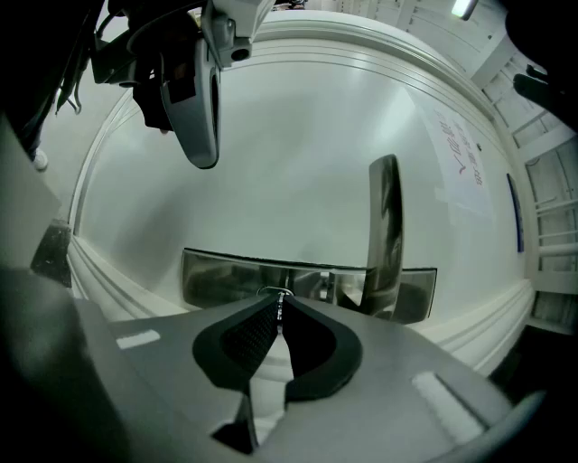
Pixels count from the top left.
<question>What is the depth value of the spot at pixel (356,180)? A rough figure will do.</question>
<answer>15 cm</answer>
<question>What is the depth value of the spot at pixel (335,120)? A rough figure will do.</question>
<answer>16 cm</answer>
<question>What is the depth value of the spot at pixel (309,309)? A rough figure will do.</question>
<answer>8 cm</answer>
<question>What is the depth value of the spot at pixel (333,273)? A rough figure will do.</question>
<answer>13 cm</answer>
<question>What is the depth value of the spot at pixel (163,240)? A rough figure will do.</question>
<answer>16 cm</answer>
